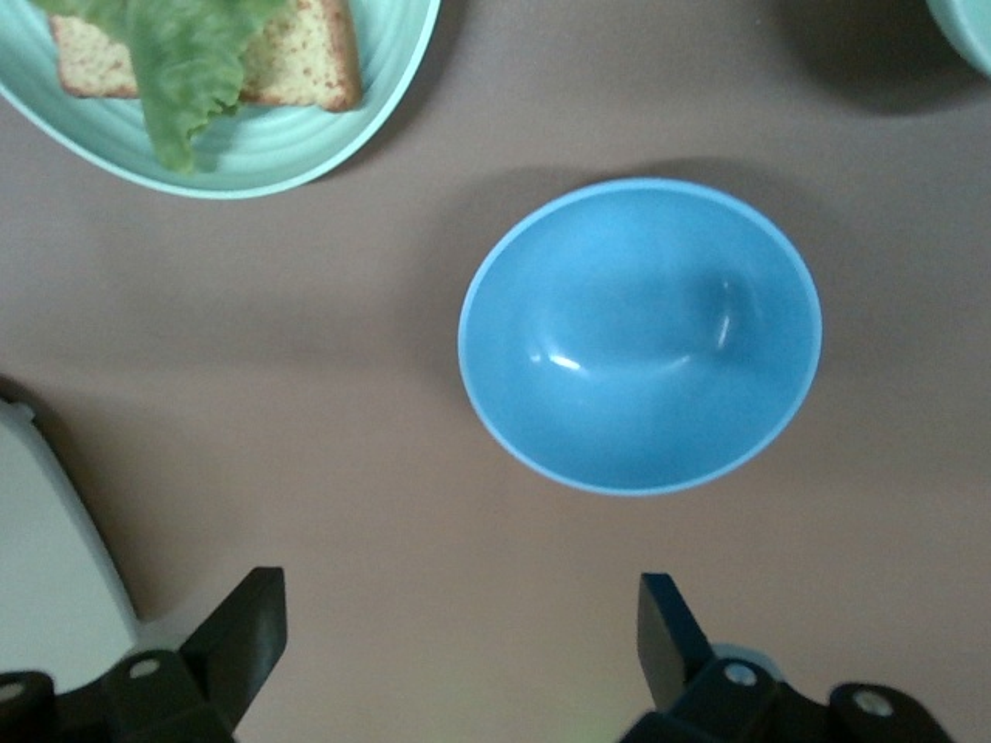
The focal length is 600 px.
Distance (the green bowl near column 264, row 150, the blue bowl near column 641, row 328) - 17.9cm
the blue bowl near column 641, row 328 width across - 13.4cm
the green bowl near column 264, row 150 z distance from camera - 24.7cm
